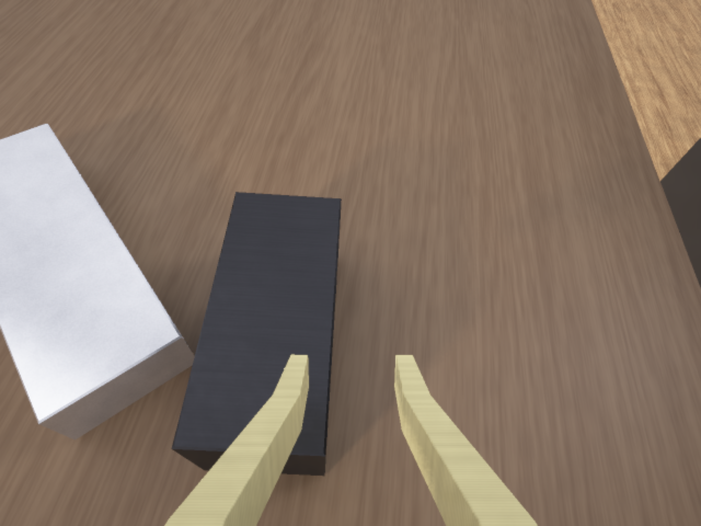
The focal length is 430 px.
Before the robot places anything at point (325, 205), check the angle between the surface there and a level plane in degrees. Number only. 0
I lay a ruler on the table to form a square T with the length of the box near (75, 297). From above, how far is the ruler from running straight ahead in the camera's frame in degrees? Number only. 51
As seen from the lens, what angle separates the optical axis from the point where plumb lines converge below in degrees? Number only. 34
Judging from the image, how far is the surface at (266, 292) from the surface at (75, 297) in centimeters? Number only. 9
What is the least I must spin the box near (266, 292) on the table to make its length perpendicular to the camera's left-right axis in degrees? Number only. 3
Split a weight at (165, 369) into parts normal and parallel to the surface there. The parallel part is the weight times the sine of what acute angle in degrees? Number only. 90
